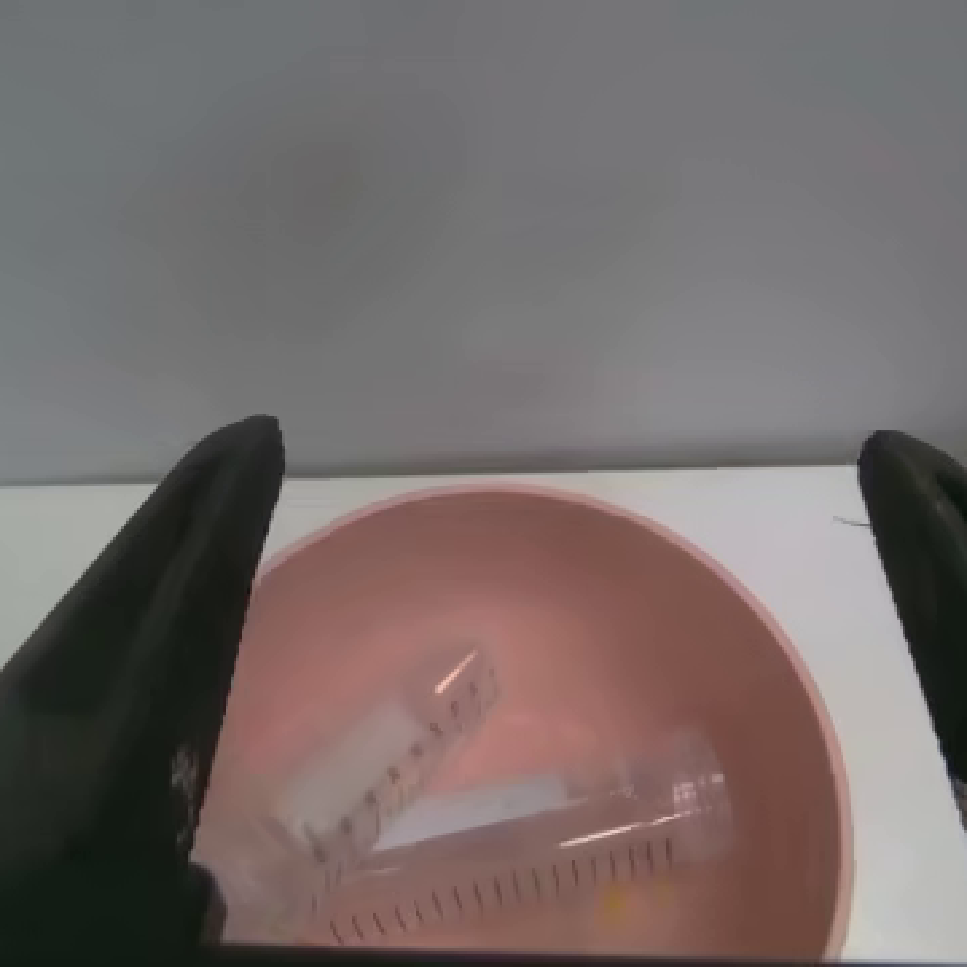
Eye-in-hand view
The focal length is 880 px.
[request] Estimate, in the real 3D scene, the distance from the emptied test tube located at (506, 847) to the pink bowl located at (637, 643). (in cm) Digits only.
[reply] 6.6
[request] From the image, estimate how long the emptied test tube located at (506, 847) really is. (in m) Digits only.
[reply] 0.103
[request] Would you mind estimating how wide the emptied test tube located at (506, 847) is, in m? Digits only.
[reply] 0.032
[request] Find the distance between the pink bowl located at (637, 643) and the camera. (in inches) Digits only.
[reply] 9.4
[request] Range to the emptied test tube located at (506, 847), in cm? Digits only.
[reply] 23.6
